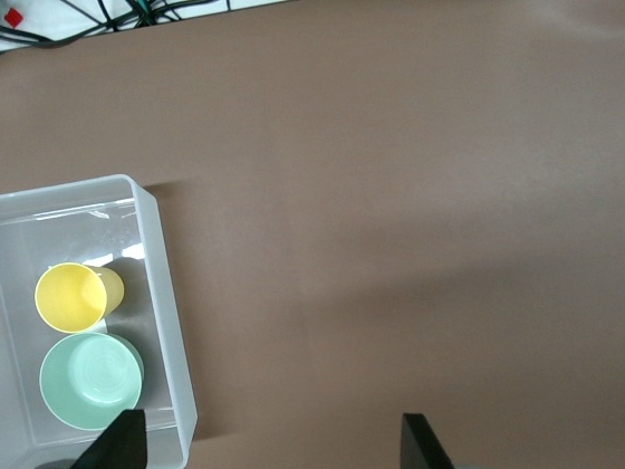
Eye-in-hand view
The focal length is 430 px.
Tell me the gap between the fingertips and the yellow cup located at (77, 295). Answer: Approx. 44.3 centimeters.
